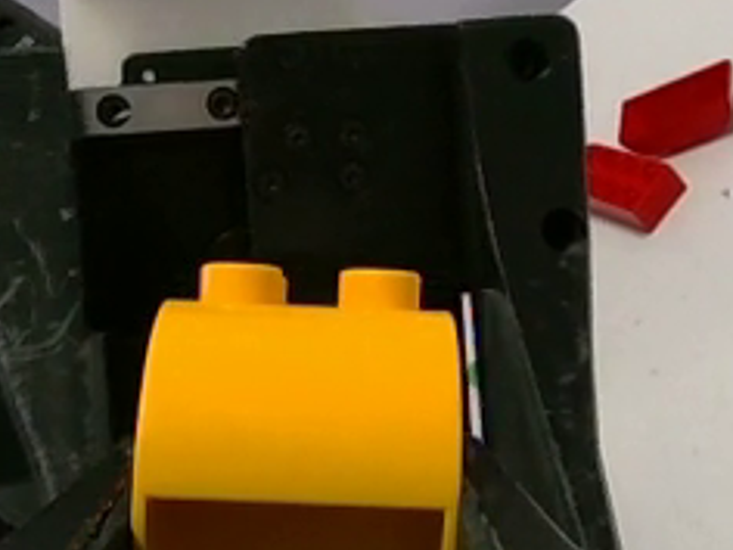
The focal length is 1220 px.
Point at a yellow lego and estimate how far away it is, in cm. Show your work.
Location: (299, 430)
Edges: (135, 454), (460, 468)
Apparent size = √((460 - 135)² + (468 - 454)²) = 325 px
Physical size ≈ 3.1 cm
Distance = focal length · physical size / apparent size = 1220 · 3.1 / 325 = 11.6 cm
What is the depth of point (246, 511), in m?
0.12
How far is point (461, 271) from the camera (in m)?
0.21
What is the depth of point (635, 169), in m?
0.63
